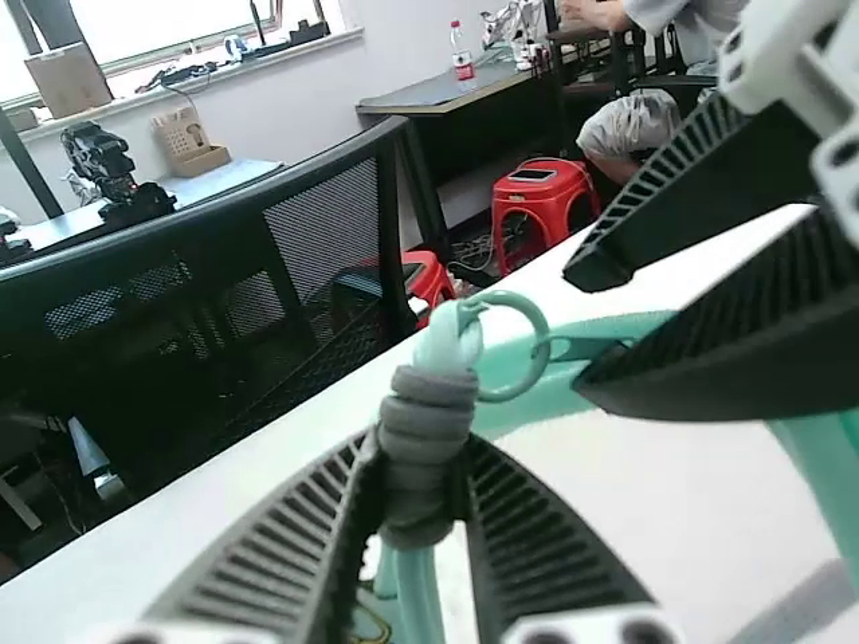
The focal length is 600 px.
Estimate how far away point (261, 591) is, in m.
0.086
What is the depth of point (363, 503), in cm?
10.9
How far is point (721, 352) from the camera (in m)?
0.091
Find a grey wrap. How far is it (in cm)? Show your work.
Pixel: (424, 421)
Endpoints: (402, 549), (433, 374)
Apparent size = sqrt((433 - 402)**2 + (549 - 374)**2) = 178 px
True size ~ 3.7 cm
Distance from the camera = focal length * true size / apparent size = 600 * 3.7 / 178 = 12.5 cm
